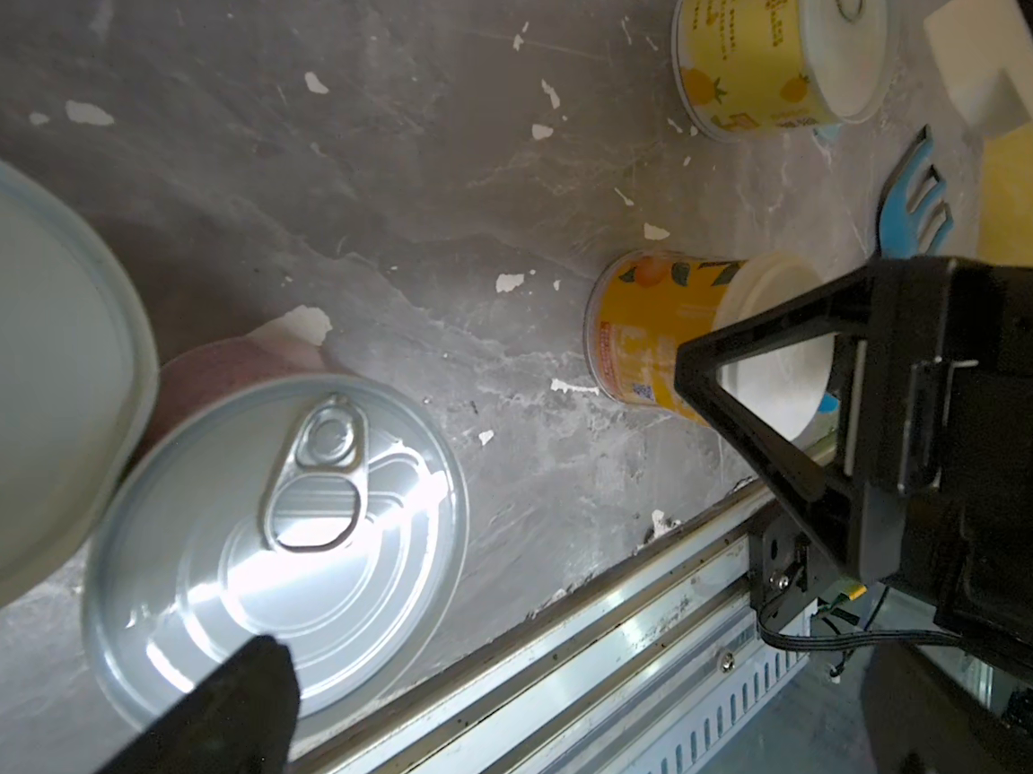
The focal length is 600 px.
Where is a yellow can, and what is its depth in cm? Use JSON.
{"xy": [783, 17], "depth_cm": 22.2}
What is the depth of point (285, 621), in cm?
12.7
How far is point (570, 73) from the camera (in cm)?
23.1
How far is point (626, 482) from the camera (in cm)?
27.6
